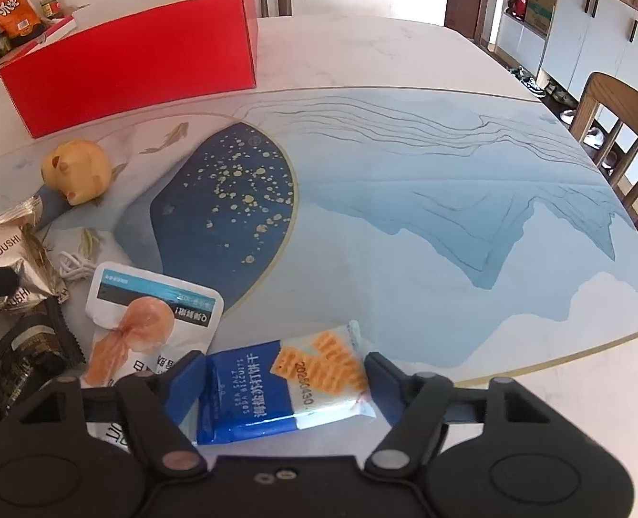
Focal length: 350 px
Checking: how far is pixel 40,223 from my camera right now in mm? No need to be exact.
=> 224
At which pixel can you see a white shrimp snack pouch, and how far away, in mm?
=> 151,316, 161 mm
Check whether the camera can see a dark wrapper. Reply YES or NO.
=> YES
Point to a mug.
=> not in this picture
